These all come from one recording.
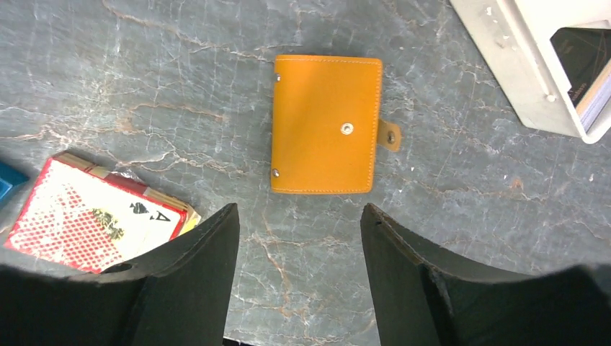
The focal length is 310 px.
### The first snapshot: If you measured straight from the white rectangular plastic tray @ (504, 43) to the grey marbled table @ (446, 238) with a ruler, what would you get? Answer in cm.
That's roughly 19.3 cm.

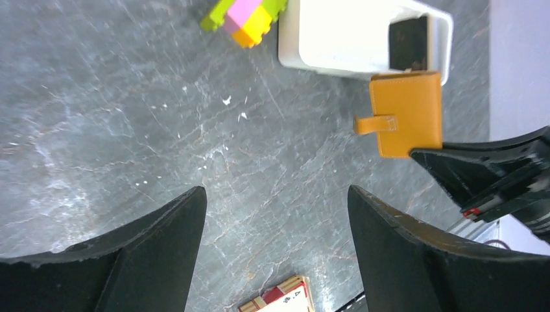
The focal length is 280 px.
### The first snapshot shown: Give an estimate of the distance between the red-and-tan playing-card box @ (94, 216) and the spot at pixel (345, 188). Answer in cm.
17.9 cm or so.

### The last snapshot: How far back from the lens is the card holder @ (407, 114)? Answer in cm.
It's about 31.5 cm away.

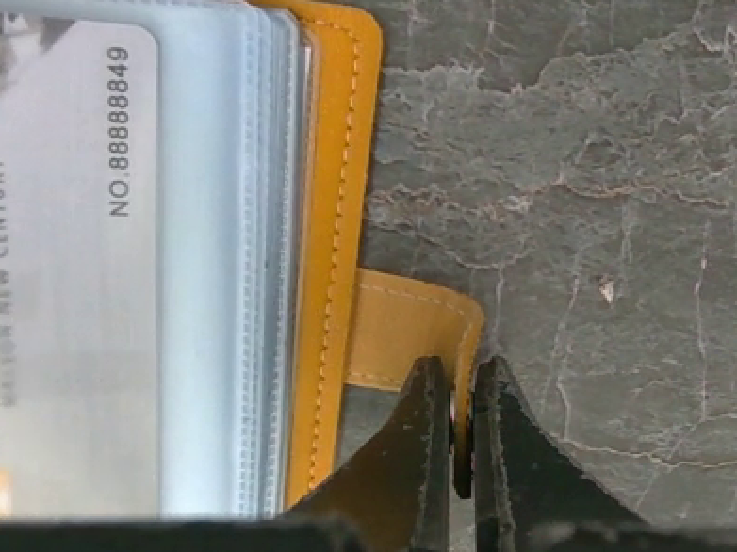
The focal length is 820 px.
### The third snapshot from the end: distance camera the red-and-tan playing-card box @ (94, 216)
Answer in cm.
It's 20.5 cm away.

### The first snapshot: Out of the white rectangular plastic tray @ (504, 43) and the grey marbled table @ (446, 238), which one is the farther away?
The grey marbled table is more distant.

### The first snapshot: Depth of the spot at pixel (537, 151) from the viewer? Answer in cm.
34.4 cm.

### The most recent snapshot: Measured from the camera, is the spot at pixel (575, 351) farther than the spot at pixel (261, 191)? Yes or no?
yes

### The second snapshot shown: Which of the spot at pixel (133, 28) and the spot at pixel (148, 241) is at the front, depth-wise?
The spot at pixel (148, 241) sits closer.

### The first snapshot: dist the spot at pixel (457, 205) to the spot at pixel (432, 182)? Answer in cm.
About 4.6 cm.

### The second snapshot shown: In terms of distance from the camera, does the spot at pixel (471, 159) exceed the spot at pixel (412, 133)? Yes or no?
no

